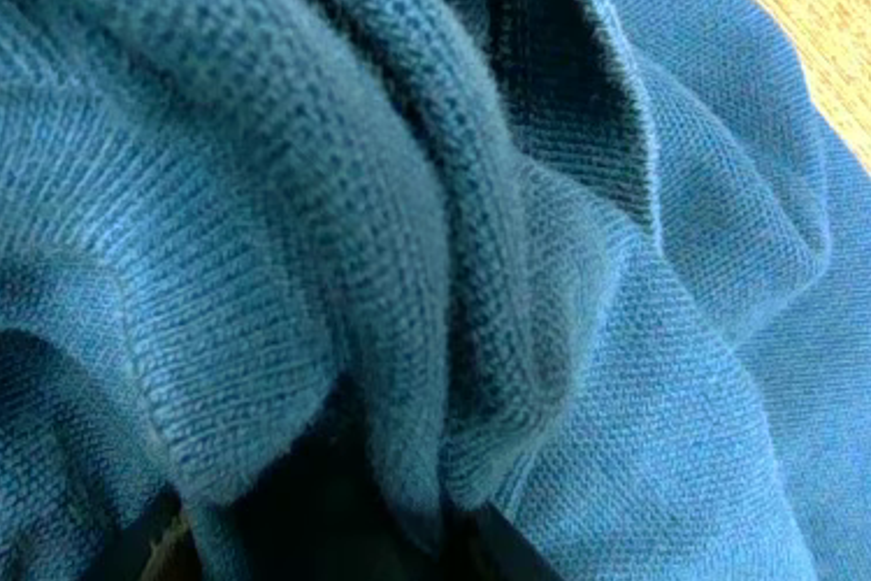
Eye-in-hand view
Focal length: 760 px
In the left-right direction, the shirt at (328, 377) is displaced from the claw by 0.1 centimetres right.
